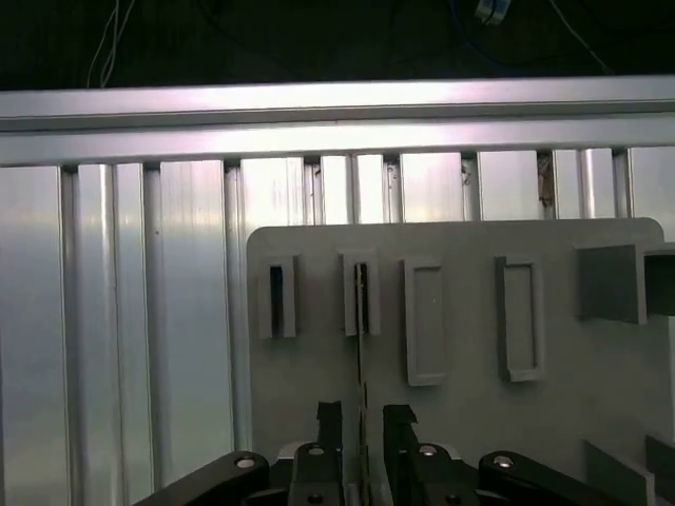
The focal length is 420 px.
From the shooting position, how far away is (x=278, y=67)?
1.033m

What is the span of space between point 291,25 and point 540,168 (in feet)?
3.294

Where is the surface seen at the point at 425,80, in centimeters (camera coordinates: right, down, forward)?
(4.6, -9.1, 21.2)

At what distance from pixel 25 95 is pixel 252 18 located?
0.982m

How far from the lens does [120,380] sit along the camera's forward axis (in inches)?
8.00

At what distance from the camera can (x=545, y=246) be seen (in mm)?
204

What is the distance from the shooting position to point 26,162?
20.4cm

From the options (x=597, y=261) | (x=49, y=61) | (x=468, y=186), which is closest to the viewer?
(x=597, y=261)

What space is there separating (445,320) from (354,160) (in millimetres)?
91

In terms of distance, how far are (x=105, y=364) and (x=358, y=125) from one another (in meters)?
0.172

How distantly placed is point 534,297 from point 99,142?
0.223 metres

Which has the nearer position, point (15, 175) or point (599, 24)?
point (15, 175)

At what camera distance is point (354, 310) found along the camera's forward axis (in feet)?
0.628

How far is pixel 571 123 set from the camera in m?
0.214

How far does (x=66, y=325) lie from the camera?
0.665 ft

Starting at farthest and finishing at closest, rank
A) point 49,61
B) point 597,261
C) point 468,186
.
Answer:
point 49,61
point 468,186
point 597,261

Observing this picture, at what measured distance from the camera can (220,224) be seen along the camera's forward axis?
0.680 ft

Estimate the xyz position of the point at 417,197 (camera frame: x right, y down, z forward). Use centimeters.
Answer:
(4.1, -3.1, 21.0)

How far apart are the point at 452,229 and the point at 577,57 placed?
1.160 meters

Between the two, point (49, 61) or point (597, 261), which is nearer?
point (597, 261)

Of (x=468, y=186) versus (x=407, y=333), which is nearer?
(x=407, y=333)

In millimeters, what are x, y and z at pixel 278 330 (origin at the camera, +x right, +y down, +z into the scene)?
(-24, 31, 179)

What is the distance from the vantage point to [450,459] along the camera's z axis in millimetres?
104
